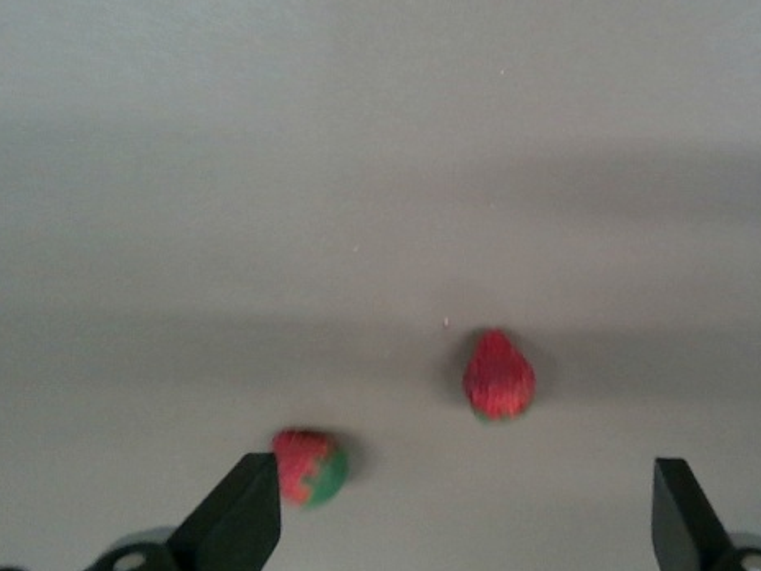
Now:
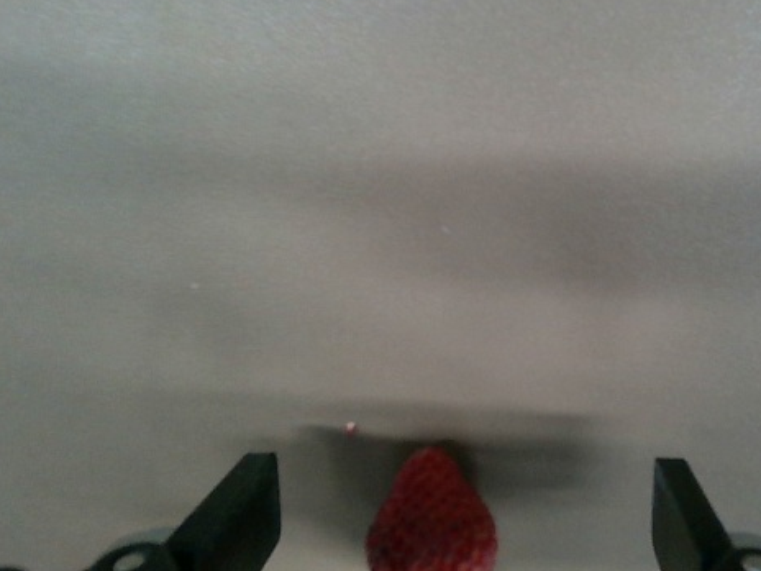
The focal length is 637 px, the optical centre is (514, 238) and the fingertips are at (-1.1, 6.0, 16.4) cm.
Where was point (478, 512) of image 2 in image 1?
[524, 362]
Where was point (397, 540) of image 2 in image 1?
[481, 376]
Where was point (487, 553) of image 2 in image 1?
[530, 382]
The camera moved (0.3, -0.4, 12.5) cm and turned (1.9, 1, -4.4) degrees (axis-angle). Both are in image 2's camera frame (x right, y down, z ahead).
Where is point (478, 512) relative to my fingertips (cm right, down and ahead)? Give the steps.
In image 1: (524, 362)
Lens distortion: small
With the camera's turn undone = (524, 362) rotated by (-1.9, -1, 4.4) degrees = (502, 384)
Disparity in y = 384 - 512 = -128 px
Pixels from centre = 384 - 238 = 146 px
Depth = (focal length × move down - pixels from centre × move ahead) / disparity = (637 × (-0.4) - 146 × 12.5) / (-128) = (-254.8 - 1825) / (-128) = -2079.8 / (-128) = 16.2 cm
Right of the camera = (x - centre x) × depth / focal length = (478 - 514) × 16.2 / 637 = -0.9 cm
Down from the camera = (y - centre y) × depth / focal length = (512 - 238) × 16.2 / 637 = 7.0 cm
Offset = (right, down, depth) - fingertips = (-0.9, 7.0, 16.2) - (-1.1, 6.0, 16.4) = (0.2, 1.0, -0.2) cm
Would the fingertips close on that exact spot? maybe
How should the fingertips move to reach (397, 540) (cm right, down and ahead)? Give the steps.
In image 1: (481, 376)
Lens distortion: small
With the camera's turn undone = (481, 376) rotated by (-1.9, -1, 4.4) degrees = (458, 395)
Disparity in y = 395 - 540 = -145 px
Pixels from centre = 395 - 238 = 157 px
Depth = (focal length × move down - pixels from centre × move ahead) / disparity = (637 × (-0.4) - 157 × 12.5) / (-145) = (-254.8 - 1962.5) / (-145) = -2217.3 / (-145) = 15.3 cm
Right of the camera = (x - centre x) × depth / focal length = (397 - 514) × 15.3 / 637 = -2.8 cm
Down from the camera = (y - centre y) × depth / focal length = (540 - 238) × 15.3 / 637 = 7.3 cm
Offset = (right, down, depth) - fingertips = (-2.8, 7.3, 15.3) - (-1.1, 6.0, 16.4) = (-1.7, 1.3, -1.1) cm
Would the fingertips close on that exact spot? maybe
